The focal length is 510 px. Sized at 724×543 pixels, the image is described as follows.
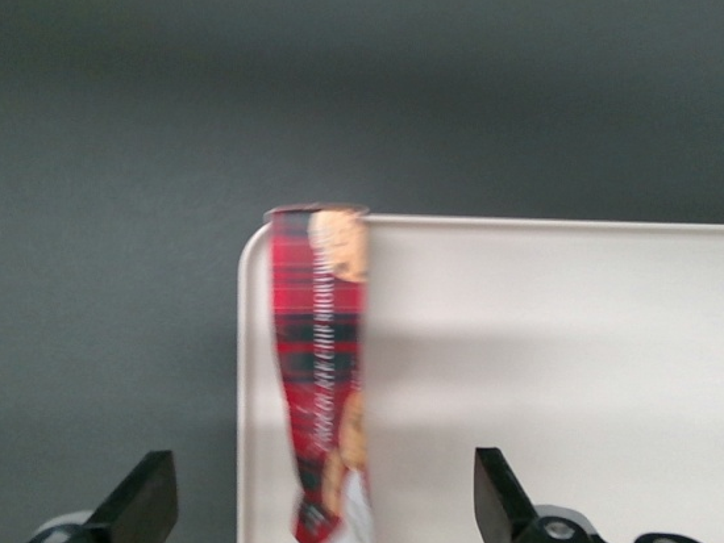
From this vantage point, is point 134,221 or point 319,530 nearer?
point 319,530

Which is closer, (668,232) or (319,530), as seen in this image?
(319,530)

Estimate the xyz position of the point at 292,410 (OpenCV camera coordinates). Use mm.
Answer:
(-30, 60, 217)

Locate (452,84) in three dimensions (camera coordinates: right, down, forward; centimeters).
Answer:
(5.1, -10.5, 29.1)

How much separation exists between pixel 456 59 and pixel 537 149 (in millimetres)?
69

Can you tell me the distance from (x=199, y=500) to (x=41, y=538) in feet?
0.61

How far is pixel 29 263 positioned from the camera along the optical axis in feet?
0.89

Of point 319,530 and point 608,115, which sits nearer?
point 319,530

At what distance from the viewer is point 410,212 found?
285mm

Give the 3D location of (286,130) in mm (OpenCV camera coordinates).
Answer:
(-42, -77, 282)

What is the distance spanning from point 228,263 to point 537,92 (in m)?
0.20

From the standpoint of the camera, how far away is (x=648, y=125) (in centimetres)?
29.6

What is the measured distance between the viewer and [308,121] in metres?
0.28

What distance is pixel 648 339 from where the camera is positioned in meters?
0.29

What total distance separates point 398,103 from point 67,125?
7.08 inches

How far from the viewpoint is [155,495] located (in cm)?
13.0

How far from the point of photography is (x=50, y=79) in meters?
0.28

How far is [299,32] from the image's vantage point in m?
0.29

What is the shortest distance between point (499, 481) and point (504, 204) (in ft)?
0.64

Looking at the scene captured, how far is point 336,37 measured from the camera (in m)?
0.29

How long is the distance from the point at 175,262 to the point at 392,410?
144 millimetres
